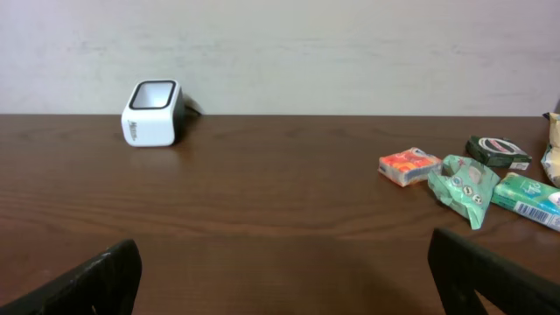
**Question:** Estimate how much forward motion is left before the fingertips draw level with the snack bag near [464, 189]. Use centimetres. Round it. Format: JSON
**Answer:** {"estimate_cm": 22}

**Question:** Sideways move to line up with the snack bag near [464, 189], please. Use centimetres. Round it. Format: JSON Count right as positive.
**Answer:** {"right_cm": 22}

